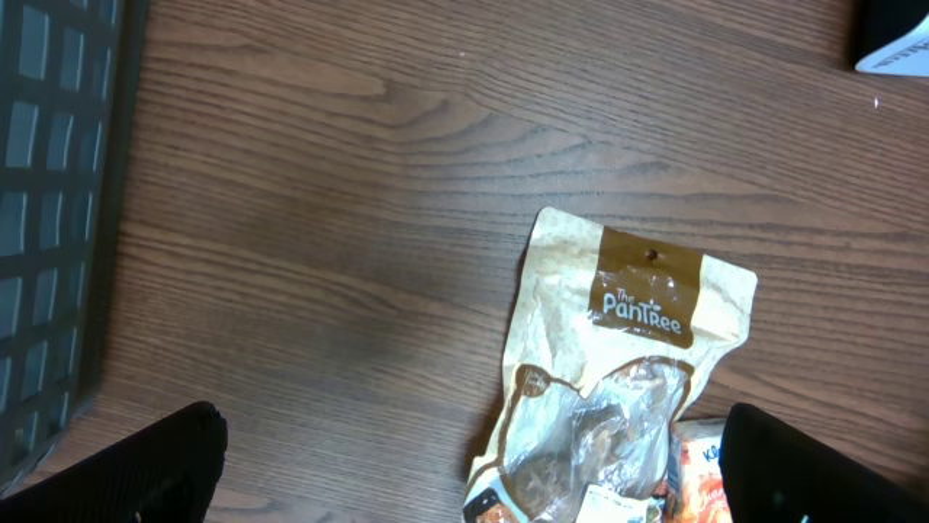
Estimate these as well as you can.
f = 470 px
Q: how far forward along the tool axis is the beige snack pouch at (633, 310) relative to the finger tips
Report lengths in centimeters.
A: 17.5 centimeters.
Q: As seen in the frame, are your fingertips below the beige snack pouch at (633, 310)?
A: Yes.
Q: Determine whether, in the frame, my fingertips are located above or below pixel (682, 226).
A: Below.
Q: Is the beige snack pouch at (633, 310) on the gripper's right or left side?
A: right
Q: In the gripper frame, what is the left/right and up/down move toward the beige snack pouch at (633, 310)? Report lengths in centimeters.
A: Right 10.2 centimeters; down 8.0 centimeters.
